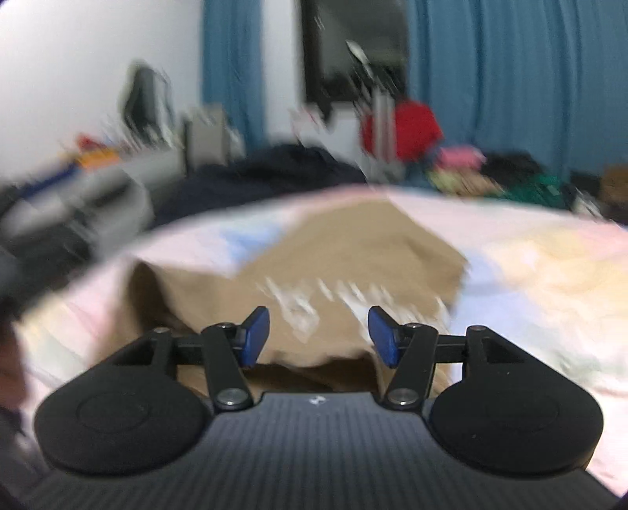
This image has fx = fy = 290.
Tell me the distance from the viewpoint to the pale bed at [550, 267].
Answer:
The camera is 0.36 metres from the pale bed at [550, 267].
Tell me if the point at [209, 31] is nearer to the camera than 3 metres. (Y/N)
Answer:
Y.
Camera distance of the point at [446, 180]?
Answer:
1.30 metres, roughly.
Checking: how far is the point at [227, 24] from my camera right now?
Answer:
It's roughly 1.61 metres from the lens.
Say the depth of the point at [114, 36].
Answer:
The camera is 1.04 metres from the point at [114, 36].
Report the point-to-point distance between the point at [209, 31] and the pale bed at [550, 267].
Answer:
2.44 metres
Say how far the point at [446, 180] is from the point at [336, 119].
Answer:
Roughly 0.87 metres.
